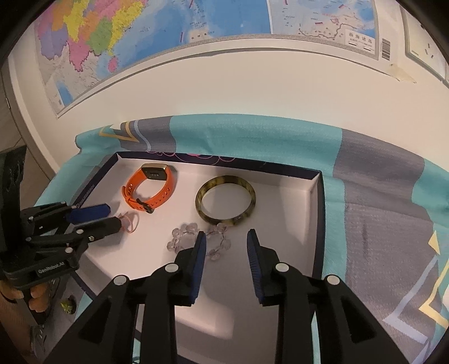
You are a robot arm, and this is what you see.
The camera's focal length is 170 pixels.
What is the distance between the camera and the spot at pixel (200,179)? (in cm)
~20.4 cm
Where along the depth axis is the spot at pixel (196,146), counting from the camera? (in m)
~0.266 m
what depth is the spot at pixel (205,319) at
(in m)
~0.109 m
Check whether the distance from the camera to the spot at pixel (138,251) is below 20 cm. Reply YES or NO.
YES
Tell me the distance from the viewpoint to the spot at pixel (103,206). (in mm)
~169 mm
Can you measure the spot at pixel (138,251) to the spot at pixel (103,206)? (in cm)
~7.4 cm
